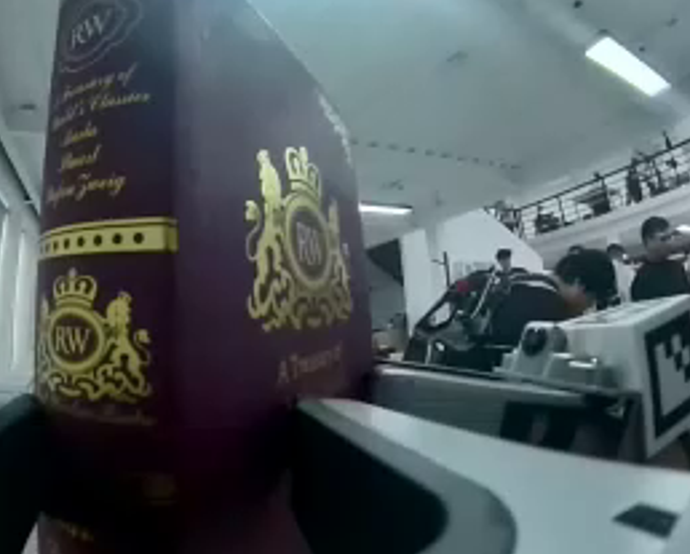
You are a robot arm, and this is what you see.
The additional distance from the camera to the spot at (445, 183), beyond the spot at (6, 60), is 3.68 m.
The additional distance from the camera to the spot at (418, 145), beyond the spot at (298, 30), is 1.99 m.
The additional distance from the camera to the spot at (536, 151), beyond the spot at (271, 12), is 2.82 m.
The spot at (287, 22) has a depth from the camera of 2.05 m.
